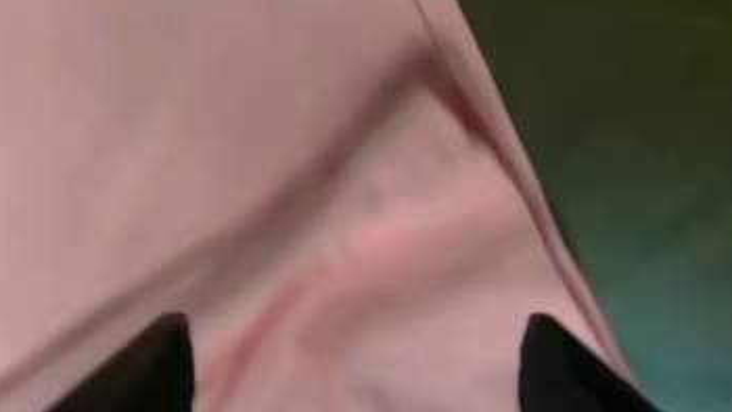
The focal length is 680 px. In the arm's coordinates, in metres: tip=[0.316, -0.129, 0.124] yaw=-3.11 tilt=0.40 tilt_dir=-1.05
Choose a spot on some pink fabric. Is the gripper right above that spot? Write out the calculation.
Pink fabric: at (90, 107)
Spot straight below the gripper: (436, 190)
Gap right in the picture ~ -0.127 m
Gap up in the picture ~ 0.026 m
Picture right, in the arm's axes = (cos(yaw), sin(yaw)) = (cos(-3.11), sin(-3.11)) = (-1.000, -0.032)
Picture up, in the arm's axes = (-sin(yaw), cos(yaw)) = (0.032, -1.000)
Move = gap right * picture right + gap up * picture up = -0.127 * (-1.000, -0.032) + 0.026 * (0.032, -1.000) = (0.128, -0.022) m
New position = tip + move = (0.316, -0.129) + (0.128, -0.022) = (0.444, -0.151) m
Distance to move = sqrt(0.128**2 + (-0.022)**2) = 0.130 m
Lined up (within 0.02 m)? 0.130 >= 0.02, so no
